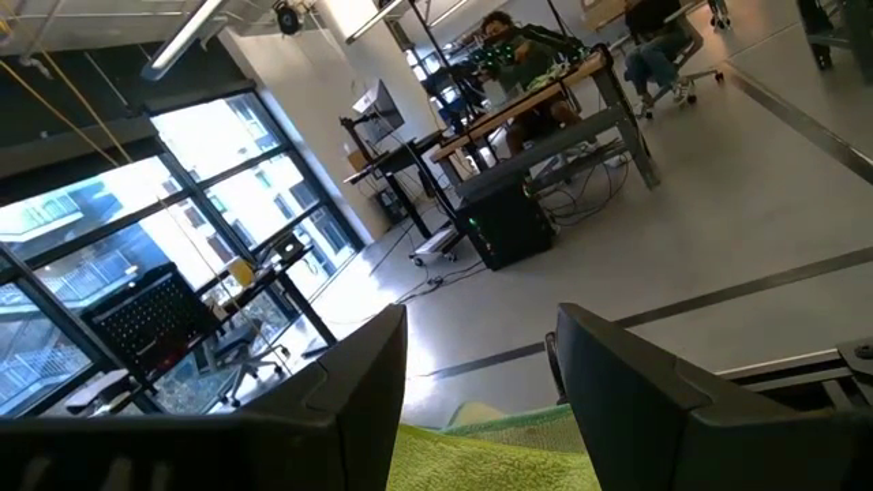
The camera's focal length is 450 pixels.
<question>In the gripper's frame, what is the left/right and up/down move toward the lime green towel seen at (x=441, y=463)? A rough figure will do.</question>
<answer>Left by 0.01 m, down by 0.10 m.</answer>
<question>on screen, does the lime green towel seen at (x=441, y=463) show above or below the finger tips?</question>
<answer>Below.</answer>
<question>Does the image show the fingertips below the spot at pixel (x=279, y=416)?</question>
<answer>No.</answer>
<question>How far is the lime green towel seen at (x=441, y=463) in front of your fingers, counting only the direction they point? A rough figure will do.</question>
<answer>0.05 m.</answer>
